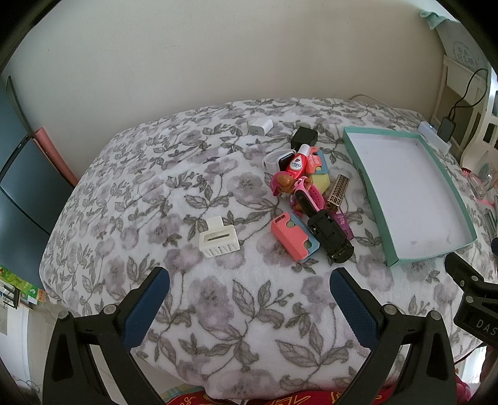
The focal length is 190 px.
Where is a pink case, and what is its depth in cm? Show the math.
Position in the image: (291, 234)
Endpoints: (282, 245), (306, 226)
Apparent size = sqrt((306 - 282)^2 + (245 - 226)^2) = 31 px
Real size: about 4.1 cm
Depth = focal length * real size / apparent size = 190 * 4.1 / 31 = 25.1 cm
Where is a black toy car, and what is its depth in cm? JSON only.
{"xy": [331, 238], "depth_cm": 22.3}
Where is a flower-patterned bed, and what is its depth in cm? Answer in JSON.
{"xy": [218, 312], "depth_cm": 21.9}
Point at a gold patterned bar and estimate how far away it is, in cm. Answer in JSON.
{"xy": [338, 192], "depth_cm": 25.9}
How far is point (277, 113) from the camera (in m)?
0.46
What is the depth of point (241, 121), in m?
0.46
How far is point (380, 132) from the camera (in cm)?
32.2
